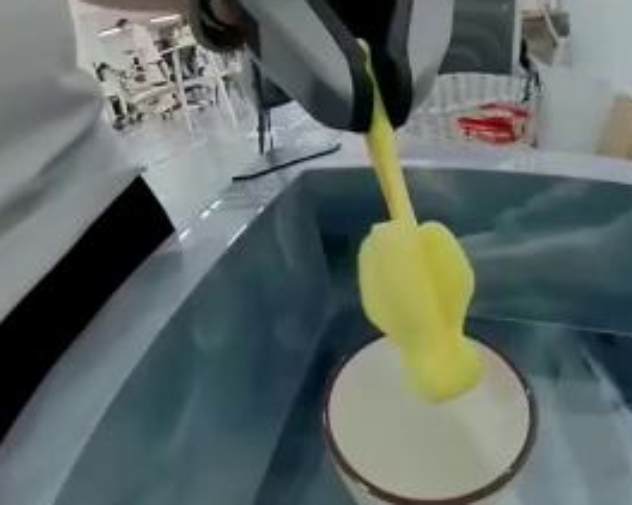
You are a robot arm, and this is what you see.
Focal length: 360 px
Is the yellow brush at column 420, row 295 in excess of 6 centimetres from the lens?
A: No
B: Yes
B
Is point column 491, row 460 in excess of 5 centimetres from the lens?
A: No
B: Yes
B
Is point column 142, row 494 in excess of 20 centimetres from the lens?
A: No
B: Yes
A
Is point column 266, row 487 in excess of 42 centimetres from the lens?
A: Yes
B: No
B
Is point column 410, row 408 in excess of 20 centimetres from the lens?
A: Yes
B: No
B
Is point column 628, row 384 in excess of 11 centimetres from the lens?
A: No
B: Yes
B
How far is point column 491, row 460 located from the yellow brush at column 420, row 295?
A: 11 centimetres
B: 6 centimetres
B
